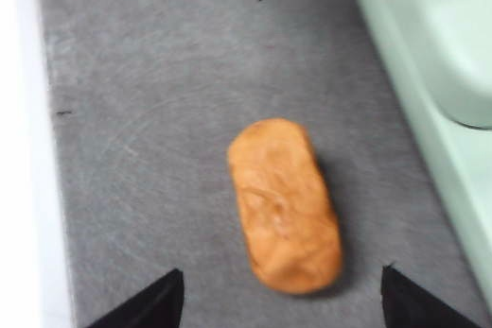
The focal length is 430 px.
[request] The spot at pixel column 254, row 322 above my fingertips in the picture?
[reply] No.
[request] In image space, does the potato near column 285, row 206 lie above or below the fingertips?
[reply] The potato near column 285, row 206 appears above the fingertips in the camera image.
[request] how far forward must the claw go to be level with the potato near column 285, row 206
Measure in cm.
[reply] It's 8.5 centimeters.
